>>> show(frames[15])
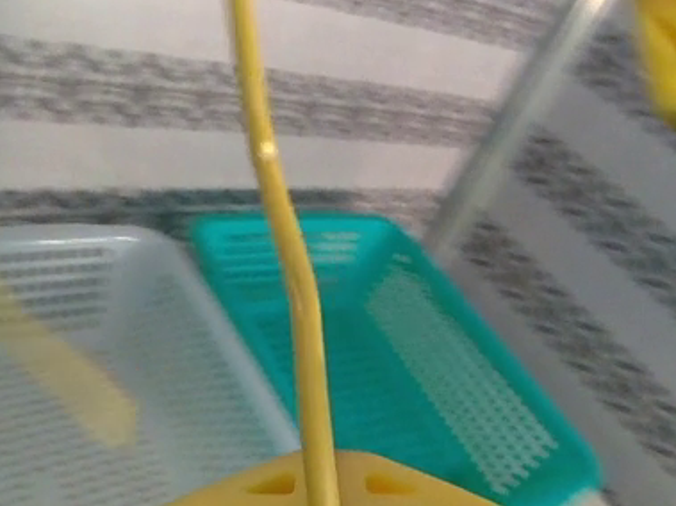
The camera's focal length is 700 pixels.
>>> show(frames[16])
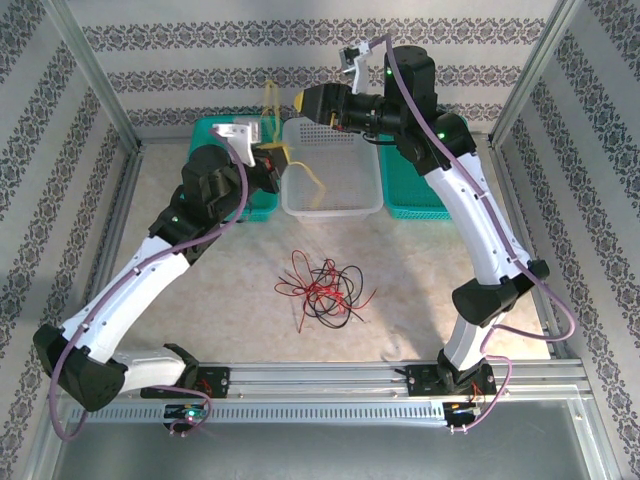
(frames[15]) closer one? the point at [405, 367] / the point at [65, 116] The point at [65, 116]
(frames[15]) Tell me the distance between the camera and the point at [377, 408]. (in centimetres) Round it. Approximately 69 centimetres
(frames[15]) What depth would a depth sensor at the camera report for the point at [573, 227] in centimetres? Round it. Approximately 81 centimetres
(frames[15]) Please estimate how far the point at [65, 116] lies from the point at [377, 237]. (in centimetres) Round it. Approximately 35 centimetres
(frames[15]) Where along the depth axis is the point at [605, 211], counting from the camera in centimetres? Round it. Approximately 78 centimetres
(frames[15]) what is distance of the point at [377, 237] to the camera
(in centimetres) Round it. Approximately 77 centimetres
